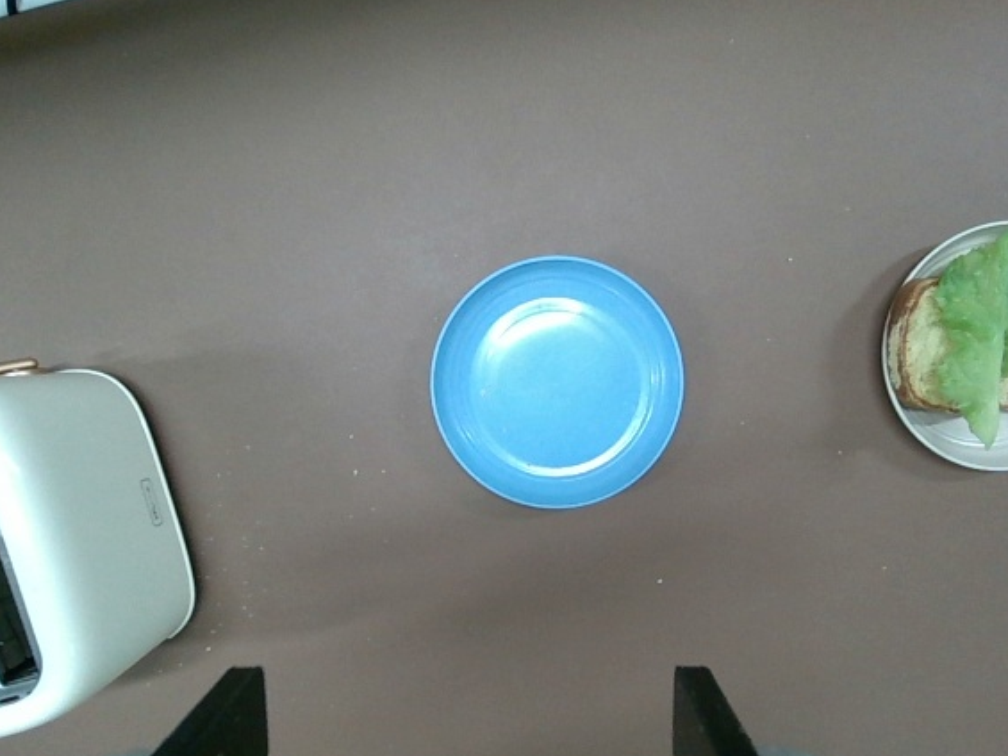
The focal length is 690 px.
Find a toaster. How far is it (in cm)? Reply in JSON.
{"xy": [65, 555], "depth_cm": 42.3}
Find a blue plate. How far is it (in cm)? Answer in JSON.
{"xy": [555, 368], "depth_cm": 55.5}
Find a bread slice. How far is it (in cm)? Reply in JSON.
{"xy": [916, 339], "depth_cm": 51.8}
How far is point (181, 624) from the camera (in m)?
0.553
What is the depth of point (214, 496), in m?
0.570
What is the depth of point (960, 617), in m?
0.586
